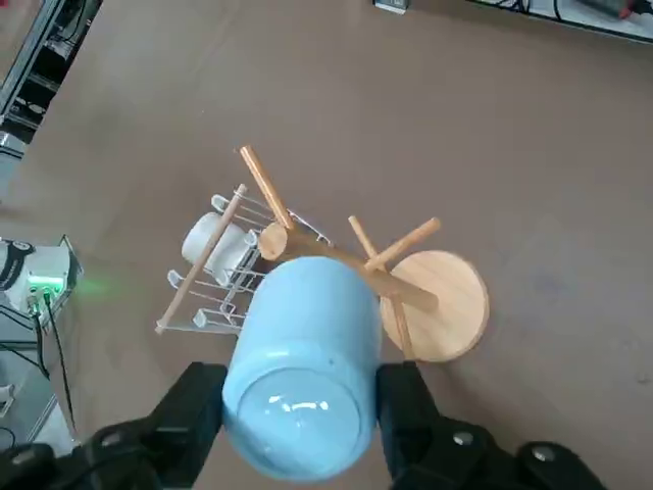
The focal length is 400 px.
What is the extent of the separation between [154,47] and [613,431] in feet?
4.412

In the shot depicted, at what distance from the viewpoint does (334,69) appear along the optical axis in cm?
74.5

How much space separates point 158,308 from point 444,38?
2.508ft

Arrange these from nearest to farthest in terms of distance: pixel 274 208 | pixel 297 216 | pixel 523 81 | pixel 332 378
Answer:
pixel 332 378, pixel 274 208, pixel 523 81, pixel 297 216

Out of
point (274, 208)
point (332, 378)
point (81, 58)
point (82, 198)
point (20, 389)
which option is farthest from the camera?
point (20, 389)

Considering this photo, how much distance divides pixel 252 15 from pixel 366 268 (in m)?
0.833

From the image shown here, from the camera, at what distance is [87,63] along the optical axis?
1386 mm

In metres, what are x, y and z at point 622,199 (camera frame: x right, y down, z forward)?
(0.342, -0.058, 0.456)

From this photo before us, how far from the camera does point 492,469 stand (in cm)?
8.7

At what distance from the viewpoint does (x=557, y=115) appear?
515 millimetres

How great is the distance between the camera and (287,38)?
33.07 inches

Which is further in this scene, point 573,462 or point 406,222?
point 406,222

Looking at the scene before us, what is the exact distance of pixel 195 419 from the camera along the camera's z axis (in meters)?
0.104

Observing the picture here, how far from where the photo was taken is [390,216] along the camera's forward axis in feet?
2.007

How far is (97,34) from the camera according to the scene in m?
1.399

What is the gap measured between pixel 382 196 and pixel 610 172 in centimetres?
29.9

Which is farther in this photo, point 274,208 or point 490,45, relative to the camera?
point 490,45

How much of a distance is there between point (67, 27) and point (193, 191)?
8.049ft

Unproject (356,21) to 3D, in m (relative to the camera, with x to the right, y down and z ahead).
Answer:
(0.051, -0.431, 0.744)

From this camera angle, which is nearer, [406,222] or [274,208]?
[274,208]

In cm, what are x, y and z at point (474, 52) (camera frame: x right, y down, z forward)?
(22.2, -30.1, 59.9)

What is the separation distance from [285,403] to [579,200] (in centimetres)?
49.2

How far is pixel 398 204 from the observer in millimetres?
609
